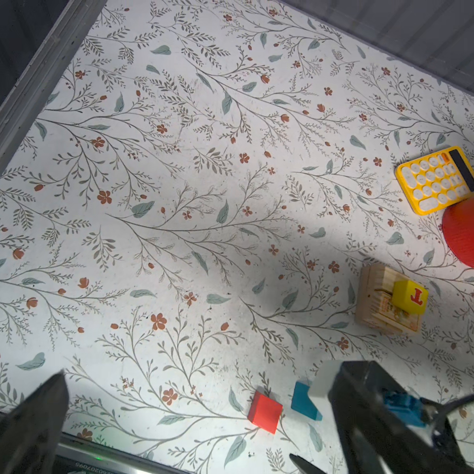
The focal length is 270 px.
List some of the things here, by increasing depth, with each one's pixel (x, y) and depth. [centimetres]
- red cube: [265, 412], 30.4 cm
- yellow cube: [409, 296], 32.1 cm

